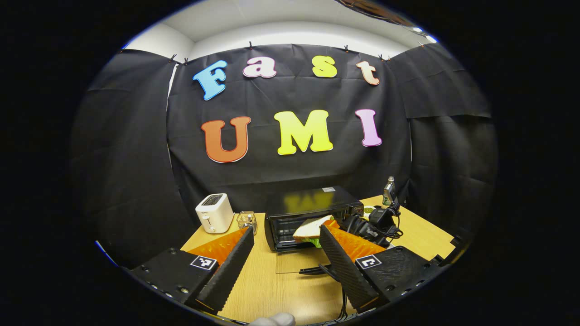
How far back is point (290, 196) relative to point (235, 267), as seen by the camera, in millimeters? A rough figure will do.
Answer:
464
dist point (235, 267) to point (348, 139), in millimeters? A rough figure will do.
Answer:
873
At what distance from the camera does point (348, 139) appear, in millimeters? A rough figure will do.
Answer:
804
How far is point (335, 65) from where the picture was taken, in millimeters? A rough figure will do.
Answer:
754
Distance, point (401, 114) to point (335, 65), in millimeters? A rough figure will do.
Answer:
657
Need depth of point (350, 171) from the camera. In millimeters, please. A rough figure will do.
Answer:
812
